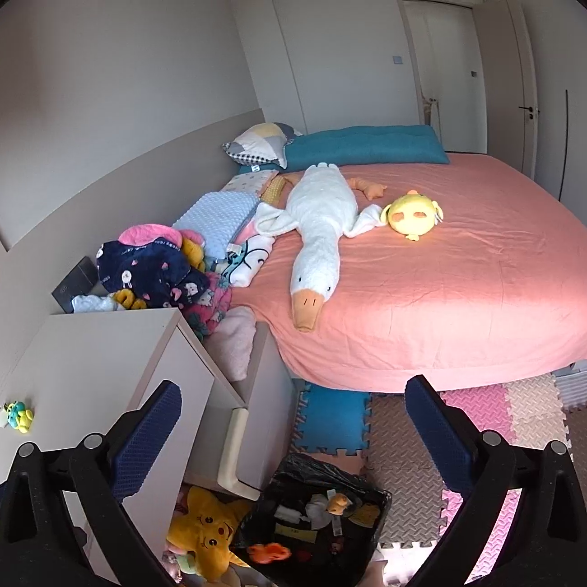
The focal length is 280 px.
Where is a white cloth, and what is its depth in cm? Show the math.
Location: (228, 345)
Edges: (206, 338), (252, 346)
Size in pixels = √((252 − 206)² + (346 − 338)²) = 47 px
Actual size ≈ 12.5 cm
Distance = focal length × actual size ÷ size in pixels = 280 × 12.5 ÷ 47 = 74.5 cm
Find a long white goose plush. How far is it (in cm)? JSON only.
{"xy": [321, 208], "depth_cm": 90.8}
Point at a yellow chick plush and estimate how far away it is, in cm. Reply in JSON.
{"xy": [414, 212], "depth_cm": 84.6}
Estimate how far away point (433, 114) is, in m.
2.800
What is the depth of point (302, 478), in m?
0.676
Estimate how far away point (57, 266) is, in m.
0.556
